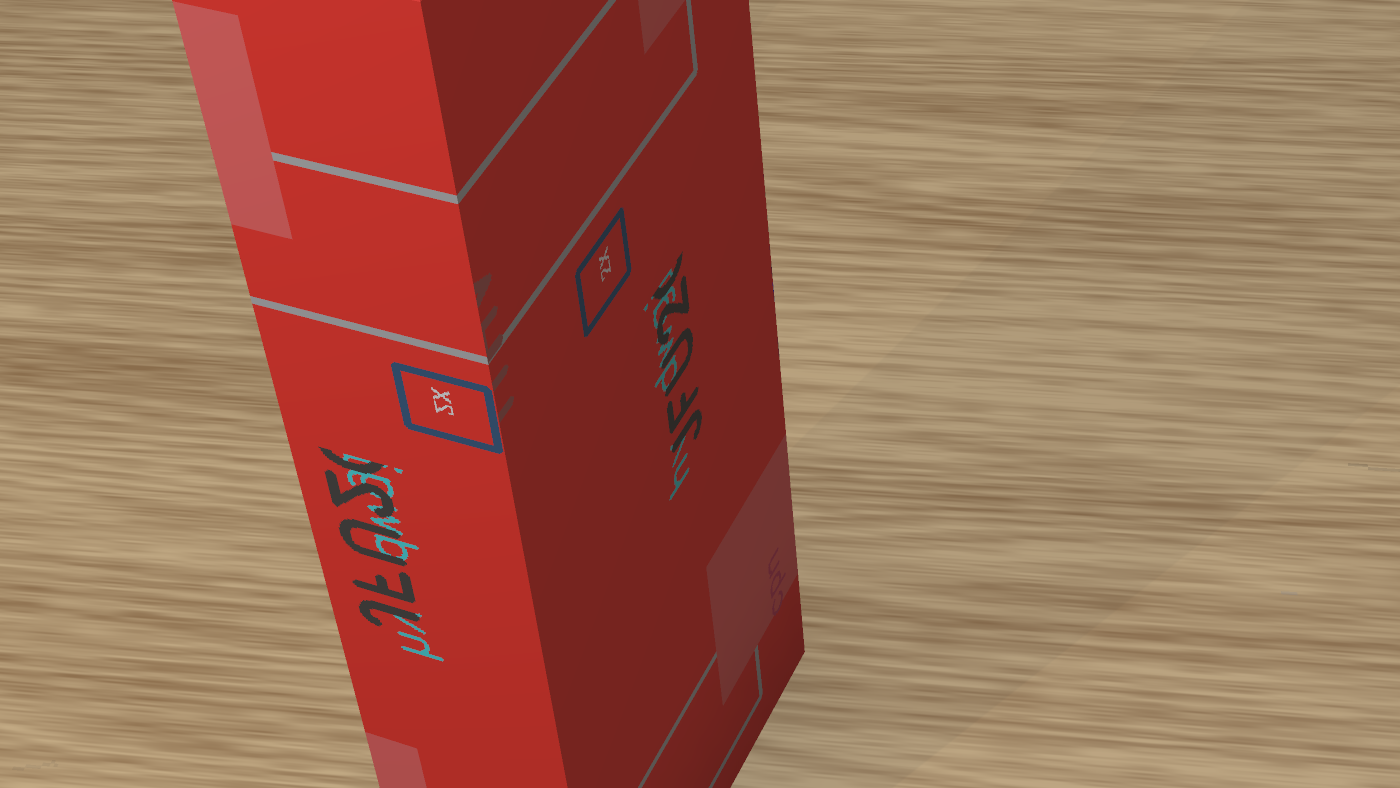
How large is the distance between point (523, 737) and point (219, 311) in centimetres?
21.1

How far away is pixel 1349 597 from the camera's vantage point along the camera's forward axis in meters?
0.505

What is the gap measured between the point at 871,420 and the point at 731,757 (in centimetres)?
9.5

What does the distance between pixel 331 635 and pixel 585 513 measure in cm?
14.1

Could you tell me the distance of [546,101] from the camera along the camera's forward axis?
348mm

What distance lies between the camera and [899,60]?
63.5 centimetres

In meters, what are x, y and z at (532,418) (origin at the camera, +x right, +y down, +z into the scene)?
(-0.023, 0.003, 0.367)

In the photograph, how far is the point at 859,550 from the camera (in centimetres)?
52.3

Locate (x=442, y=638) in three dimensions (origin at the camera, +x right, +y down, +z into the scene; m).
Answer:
(-0.038, 0.036, 0.398)

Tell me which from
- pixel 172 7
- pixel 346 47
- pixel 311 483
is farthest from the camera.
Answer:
pixel 172 7

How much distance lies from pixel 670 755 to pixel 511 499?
96mm

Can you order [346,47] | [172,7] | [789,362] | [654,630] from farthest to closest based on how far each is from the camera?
[172,7] → [789,362] → [654,630] → [346,47]

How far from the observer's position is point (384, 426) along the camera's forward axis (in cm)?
36.9

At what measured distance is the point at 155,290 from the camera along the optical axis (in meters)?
0.597

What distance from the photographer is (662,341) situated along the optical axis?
40.4cm

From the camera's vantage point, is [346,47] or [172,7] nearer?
[346,47]

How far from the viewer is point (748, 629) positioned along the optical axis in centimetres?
47.2

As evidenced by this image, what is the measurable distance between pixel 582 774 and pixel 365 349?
89mm

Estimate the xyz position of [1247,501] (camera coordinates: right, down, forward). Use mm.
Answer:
(106, 21, 524)

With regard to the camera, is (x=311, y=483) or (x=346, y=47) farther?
(x=311, y=483)

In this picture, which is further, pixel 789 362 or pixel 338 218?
pixel 789 362

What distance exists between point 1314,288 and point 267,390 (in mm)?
220

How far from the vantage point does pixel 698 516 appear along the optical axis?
0.436m
